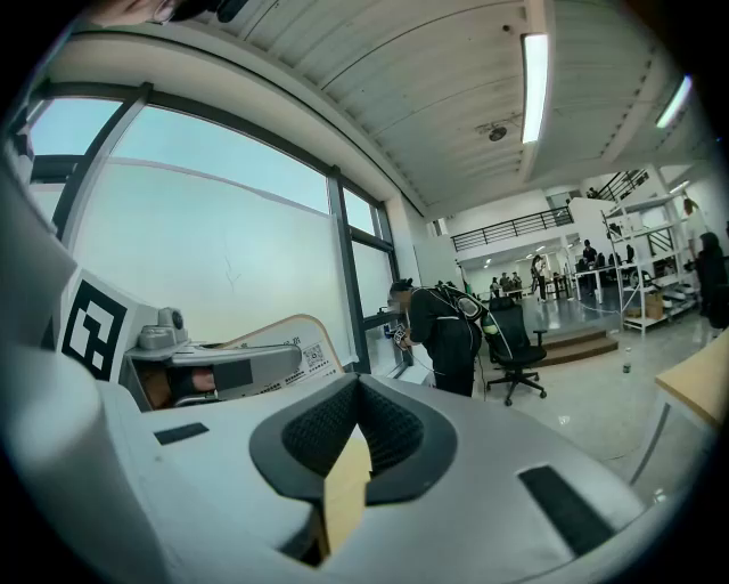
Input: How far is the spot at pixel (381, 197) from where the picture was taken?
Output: Approximately 2129 mm
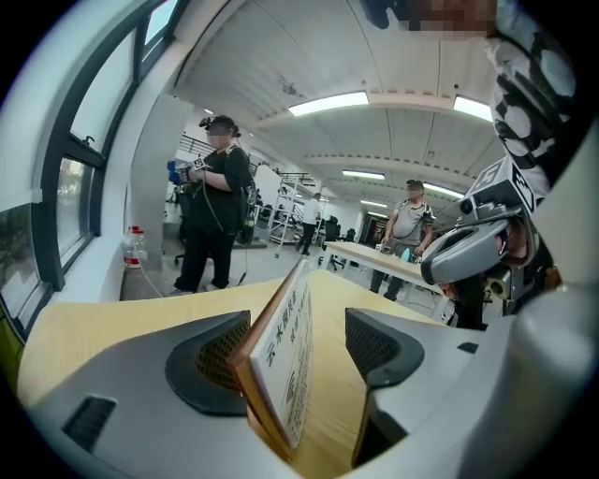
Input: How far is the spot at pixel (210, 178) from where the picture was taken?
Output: Approximately 770 mm
